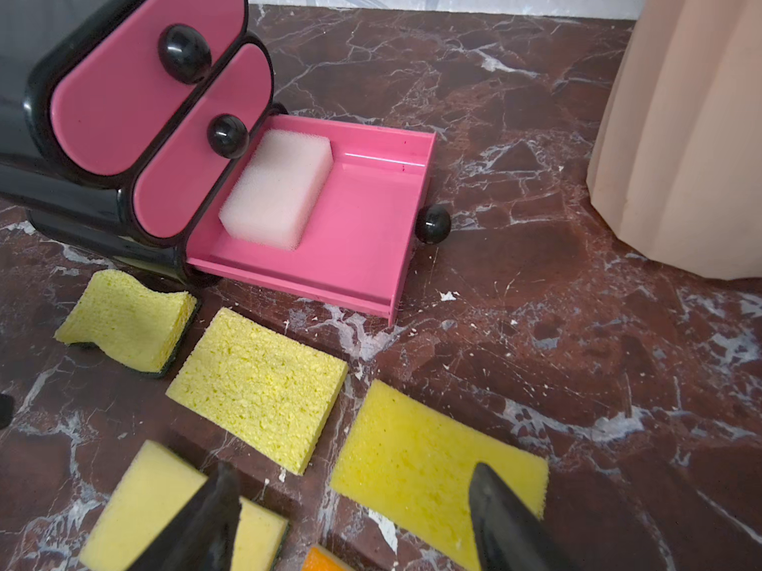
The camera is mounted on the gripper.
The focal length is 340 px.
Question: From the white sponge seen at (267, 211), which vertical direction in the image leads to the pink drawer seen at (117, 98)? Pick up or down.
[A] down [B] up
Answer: B

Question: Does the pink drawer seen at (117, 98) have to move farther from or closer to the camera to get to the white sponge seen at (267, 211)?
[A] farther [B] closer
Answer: A

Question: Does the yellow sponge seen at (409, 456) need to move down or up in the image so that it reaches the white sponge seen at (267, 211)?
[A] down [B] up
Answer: B

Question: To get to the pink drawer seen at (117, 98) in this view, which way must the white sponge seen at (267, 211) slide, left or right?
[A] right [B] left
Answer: B

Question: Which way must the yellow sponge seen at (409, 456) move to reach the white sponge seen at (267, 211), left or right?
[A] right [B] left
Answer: B

